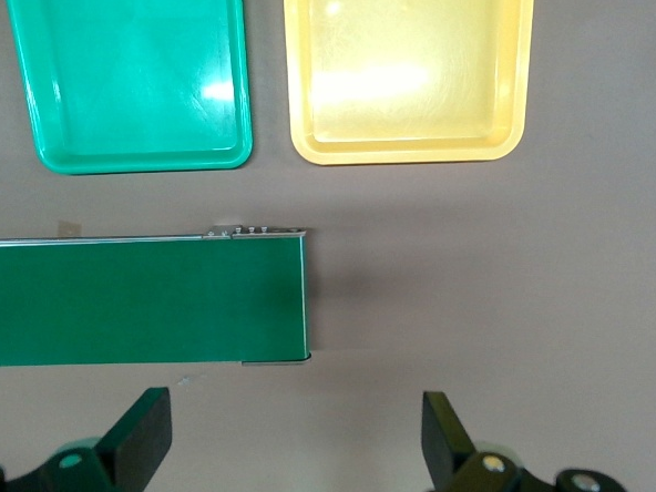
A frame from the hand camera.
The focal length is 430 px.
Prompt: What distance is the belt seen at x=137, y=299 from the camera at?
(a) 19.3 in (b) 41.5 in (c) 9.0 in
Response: a

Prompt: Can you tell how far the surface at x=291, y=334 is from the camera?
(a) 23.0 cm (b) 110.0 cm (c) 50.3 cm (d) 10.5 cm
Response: c

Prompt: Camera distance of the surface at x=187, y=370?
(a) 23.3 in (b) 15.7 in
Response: a

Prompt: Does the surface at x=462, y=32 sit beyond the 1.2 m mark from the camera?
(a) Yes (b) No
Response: b

